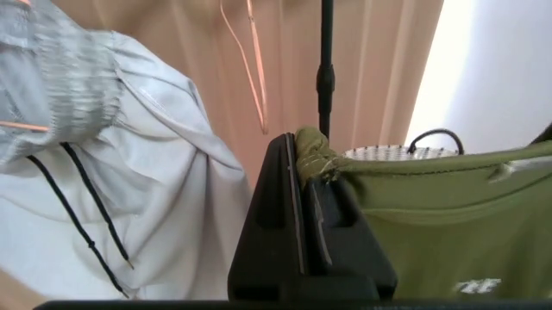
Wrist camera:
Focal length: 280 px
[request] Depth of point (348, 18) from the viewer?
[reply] 68.9cm
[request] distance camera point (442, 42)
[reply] 97.2cm
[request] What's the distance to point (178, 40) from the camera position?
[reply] 47.5cm
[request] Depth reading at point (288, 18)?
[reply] 58.4cm
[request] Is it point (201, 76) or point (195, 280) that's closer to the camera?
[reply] Point (195, 280)
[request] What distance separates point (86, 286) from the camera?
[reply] 40.4cm
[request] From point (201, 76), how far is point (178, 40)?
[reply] 7.9cm
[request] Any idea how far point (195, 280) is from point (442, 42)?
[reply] 107.6cm
